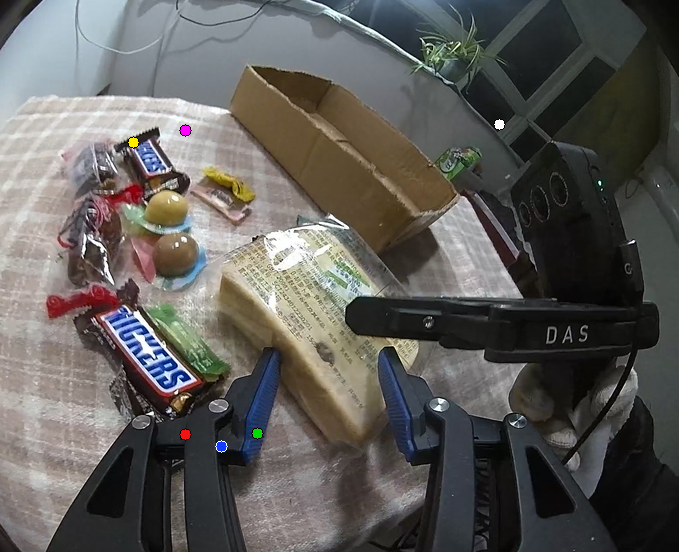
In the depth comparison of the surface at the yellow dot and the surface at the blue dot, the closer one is the surface at the blue dot.
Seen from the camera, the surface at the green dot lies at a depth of 7.3 centimetres.
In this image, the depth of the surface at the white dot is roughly 161.9 centimetres.
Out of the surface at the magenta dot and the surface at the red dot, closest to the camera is the surface at the red dot.
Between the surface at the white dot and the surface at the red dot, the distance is 239.3 centimetres.
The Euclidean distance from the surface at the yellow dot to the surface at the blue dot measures 22.2 centimetres.
